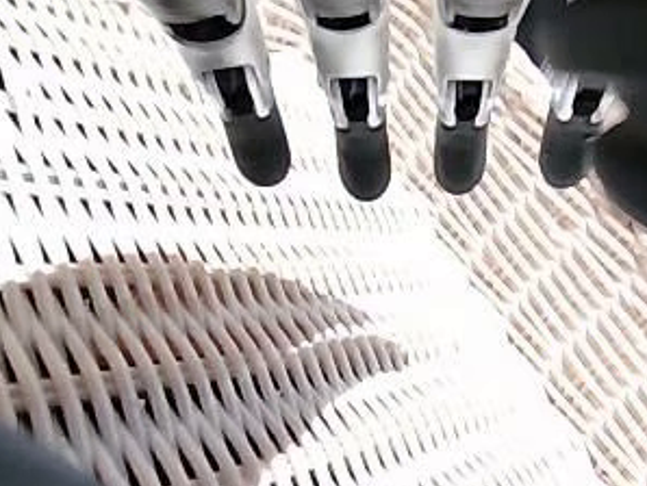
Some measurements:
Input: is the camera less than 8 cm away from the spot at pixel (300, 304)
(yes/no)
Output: No
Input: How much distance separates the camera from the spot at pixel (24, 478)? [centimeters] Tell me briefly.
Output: From the lens, the spot at pixel (24, 478) is about 8.1 cm away.
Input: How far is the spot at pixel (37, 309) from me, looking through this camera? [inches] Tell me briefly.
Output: In camera coordinates, the spot at pixel (37, 309) has a depth of 5.6 in.
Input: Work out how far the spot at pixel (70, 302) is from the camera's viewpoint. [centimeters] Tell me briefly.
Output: Relative to the camera, the spot at pixel (70, 302) sits at a depth of 14.9 cm.
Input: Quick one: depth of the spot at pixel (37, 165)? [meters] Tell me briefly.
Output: The z-distance from the camera to the spot at pixel (37, 165) is 0.174 m.
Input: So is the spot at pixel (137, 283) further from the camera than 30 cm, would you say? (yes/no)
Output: No
